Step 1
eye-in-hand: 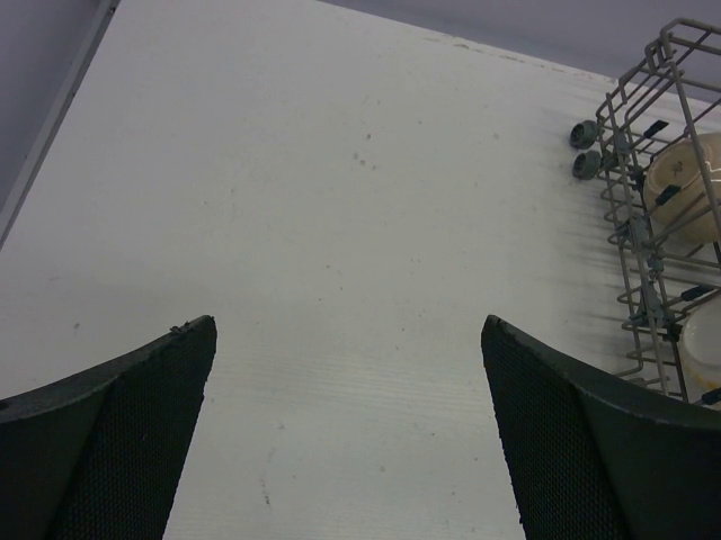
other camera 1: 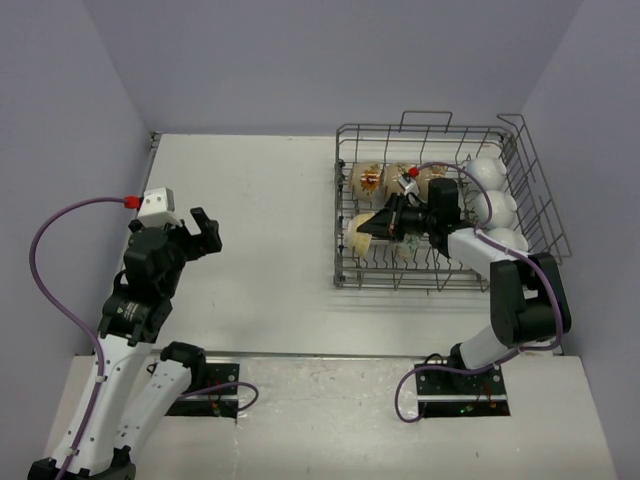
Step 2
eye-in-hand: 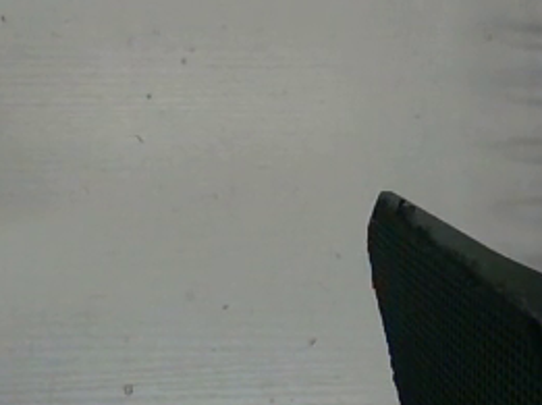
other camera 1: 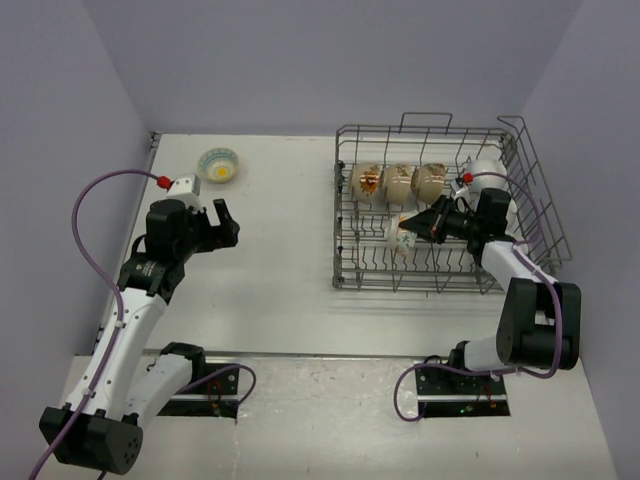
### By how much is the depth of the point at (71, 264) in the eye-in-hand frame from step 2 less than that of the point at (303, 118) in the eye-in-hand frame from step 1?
16.2 centimetres.

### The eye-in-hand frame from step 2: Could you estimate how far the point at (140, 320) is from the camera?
34.2 centimetres.

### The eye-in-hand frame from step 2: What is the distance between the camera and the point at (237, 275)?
35.9 centimetres.

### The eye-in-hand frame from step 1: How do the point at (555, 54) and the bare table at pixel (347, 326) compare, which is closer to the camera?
The bare table at pixel (347, 326).

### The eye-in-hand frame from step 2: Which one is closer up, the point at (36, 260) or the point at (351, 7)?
The point at (36, 260).

